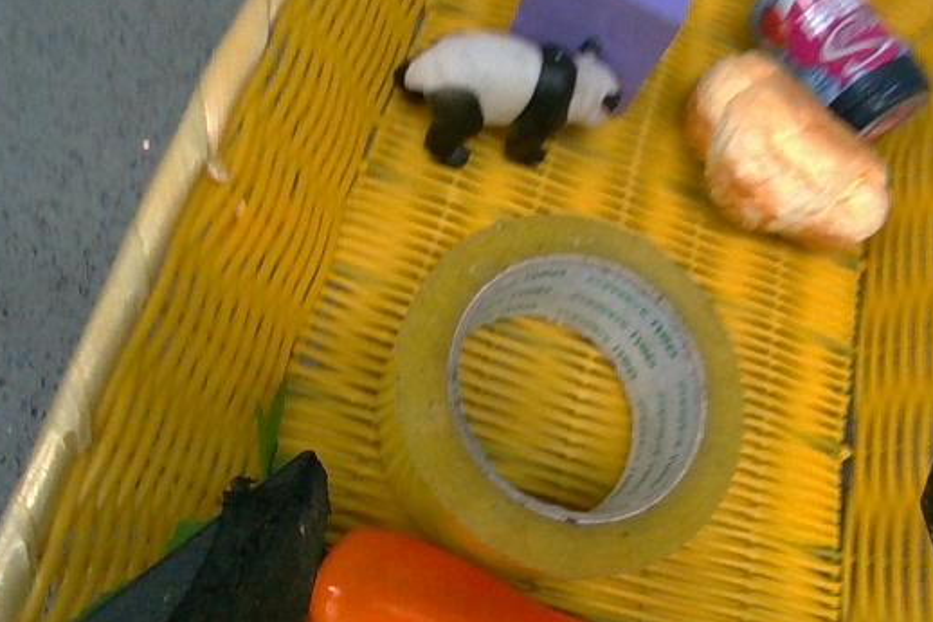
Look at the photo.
Operator: For the longest reach from an image edge to the basket near (298,211), should the arm enter from the left or right edge?
Robot: right
Operator: If a pan meant to centre the basket near (298,211) went the wrong way, which edge of the view would the basket near (298,211) drift toward, right or left?
Robot: left
